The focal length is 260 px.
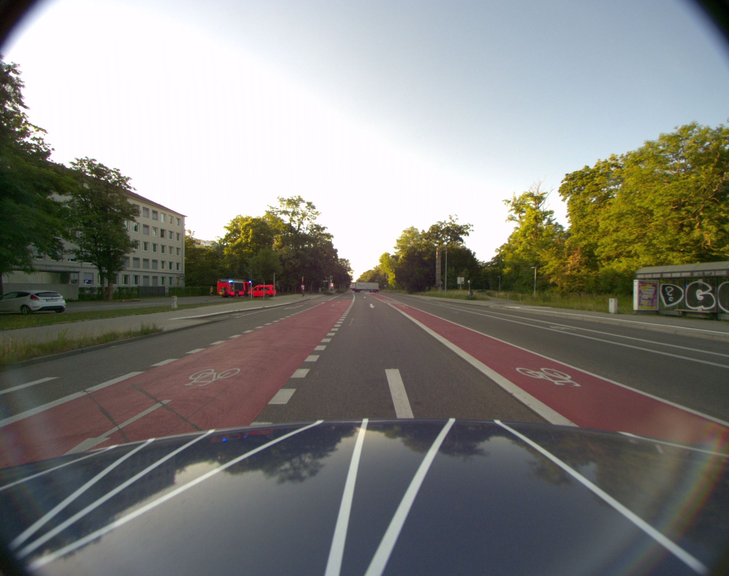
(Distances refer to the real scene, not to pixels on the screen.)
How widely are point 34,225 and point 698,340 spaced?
2993cm

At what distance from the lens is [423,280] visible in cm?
6526

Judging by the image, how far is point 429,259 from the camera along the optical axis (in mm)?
68811

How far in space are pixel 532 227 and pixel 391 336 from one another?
158 feet

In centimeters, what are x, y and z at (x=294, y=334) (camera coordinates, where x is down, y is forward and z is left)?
(161, 949, 266)

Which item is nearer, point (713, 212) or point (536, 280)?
point (713, 212)

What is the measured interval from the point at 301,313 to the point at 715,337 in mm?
18448

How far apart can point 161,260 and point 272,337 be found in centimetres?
5750

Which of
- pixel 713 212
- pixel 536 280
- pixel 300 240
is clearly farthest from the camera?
pixel 300 240

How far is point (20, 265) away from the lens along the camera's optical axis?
14196mm

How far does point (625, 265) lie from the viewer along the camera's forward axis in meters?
24.3

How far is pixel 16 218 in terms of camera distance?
12.9 metres

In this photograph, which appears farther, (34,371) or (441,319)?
(441,319)

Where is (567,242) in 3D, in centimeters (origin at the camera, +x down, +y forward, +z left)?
(-642, 3410, -2692)

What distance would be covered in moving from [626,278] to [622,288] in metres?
1.09

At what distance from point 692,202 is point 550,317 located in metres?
17.7

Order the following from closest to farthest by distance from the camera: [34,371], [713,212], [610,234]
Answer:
[34,371] → [713,212] → [610,234]

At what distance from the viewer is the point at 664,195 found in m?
20.5

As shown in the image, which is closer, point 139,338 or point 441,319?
point 139,338

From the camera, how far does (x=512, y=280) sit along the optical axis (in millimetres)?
60520

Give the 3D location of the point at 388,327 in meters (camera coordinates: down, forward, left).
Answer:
(1.54, 10.64, -0.95)

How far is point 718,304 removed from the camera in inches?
517

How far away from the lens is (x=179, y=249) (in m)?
55.9
